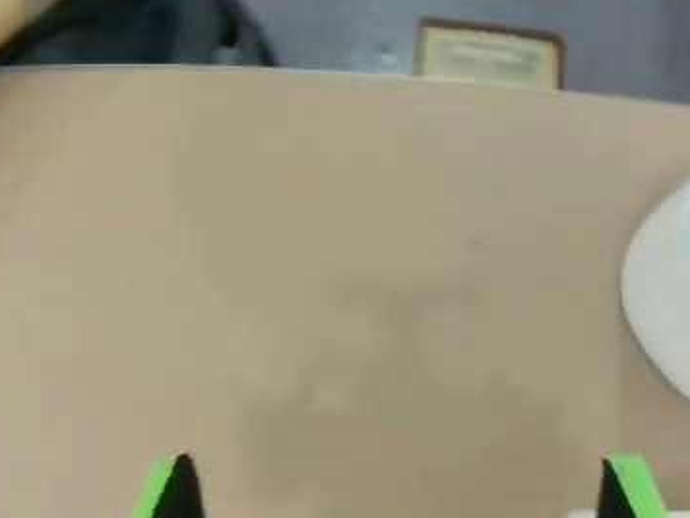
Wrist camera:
Q: distance the surface at (501, 416) and the surface at (512, 129)
(in inches) A rough figure will do.
A: around 6 inches
Q: I want to know how far the surface at (221, 257) is from the camera. (in inches) A rough figure will do.
A: around 15 inches
Q: the depth at the surface at (318, 218) in inches? A rough figure will do.
A: around 15 inches
Q: how far away is the surface at (55, 222) from the camera in this shot
(in inches) A rough figure will do.
A: around 15 inches
